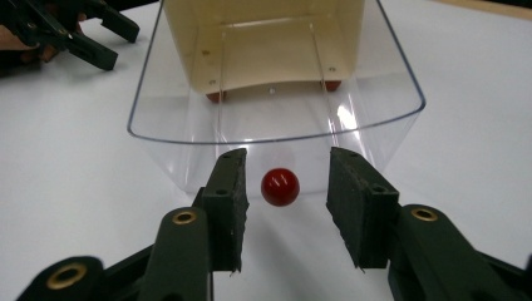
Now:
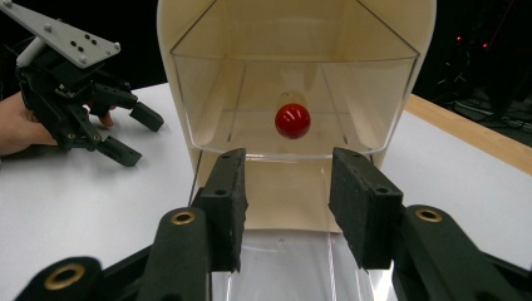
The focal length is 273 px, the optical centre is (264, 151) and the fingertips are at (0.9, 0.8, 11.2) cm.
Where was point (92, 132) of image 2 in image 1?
[56, 26]
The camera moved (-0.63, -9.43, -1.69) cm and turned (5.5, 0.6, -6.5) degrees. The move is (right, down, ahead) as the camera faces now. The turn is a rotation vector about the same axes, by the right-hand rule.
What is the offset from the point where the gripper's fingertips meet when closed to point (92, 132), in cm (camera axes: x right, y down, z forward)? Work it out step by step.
Same point in image 1: (56, 26)
Lens distortion: small
Without the rotation = (56, 26) rotated by (-5.5, -0.6, 6.5) degrees = (74, 34)
Shift in y = 34 - 132 = -98 px
Pixels from centre = 34 - 151 = -117 px
Depth = (focal length · move down - pixels from centre · move ahead) / shift = (273 · (-9.43) - (-117) · (-1.69)) / (-98) = (-2574.39 - 197.73) / (-98) = -2772.12 / (-98) = 28.3 cm
Right of the camera ≈ -18.1 cm
Down from the camera ≈ -2.0 cm
From the fingertips = (right, down, depth) - fingertips = (-18.1, -2.0, 28.3) - (0.9, 0.8, 11.2) = (-19.0, -2.8, 17.1) cm
Between the fingers? no
